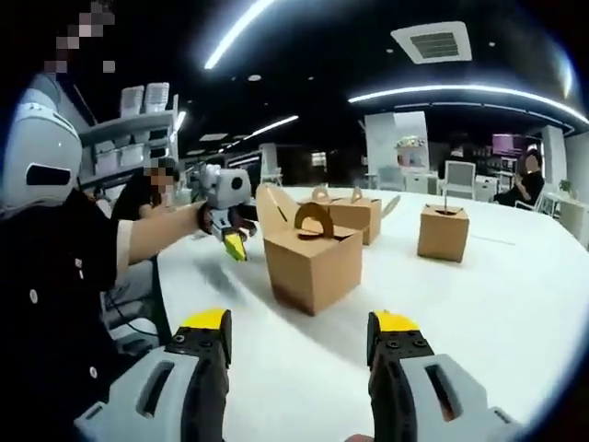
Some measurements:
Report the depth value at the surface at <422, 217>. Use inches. around 11.6 inches
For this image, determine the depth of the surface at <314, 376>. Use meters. around 0.134 meters
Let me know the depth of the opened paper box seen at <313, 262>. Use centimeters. around 19.6 centimeters
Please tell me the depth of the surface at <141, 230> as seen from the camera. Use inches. around 12.0 inches
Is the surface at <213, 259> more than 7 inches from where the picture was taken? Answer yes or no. yes
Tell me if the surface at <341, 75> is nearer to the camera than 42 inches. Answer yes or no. no
